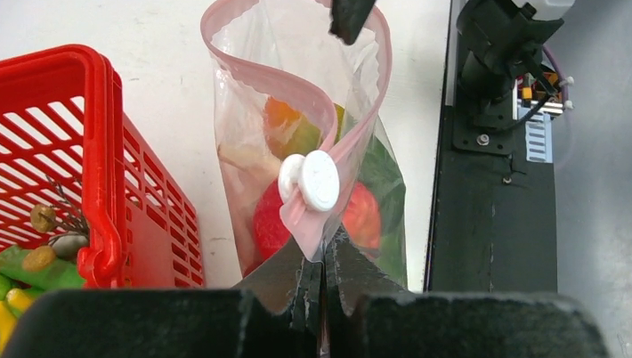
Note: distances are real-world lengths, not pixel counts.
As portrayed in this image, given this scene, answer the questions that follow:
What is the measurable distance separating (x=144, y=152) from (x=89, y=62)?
9.0 centimetres

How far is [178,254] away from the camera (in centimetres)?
35.8

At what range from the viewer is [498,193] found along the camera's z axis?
43.5cm

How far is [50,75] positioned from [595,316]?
521 millimetres

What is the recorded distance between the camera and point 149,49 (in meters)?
0.561

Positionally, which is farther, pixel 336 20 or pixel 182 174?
pixel 182 174

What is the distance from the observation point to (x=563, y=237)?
41.4 cm

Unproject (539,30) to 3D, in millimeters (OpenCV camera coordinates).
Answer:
(206, -136, 345)

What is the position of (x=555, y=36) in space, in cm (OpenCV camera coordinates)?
(32.7, -19.4, 51.0)

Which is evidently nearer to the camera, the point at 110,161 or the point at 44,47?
the point at 110,161

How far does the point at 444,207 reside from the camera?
0.435 metres

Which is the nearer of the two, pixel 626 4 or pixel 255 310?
pixel 255 310

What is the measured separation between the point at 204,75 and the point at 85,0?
261mm

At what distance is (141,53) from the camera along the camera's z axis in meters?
0.558

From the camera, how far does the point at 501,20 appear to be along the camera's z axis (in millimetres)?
352

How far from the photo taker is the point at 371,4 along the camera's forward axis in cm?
8.5

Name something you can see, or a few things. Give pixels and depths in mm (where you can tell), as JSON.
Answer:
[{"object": "white slider", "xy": [311, 182], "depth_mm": 92}, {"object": "pink zipper strip", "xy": [302, 92]}, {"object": "red fruit", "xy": [269, 222], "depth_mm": 180}]

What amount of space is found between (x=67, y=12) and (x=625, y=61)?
2.654 feet
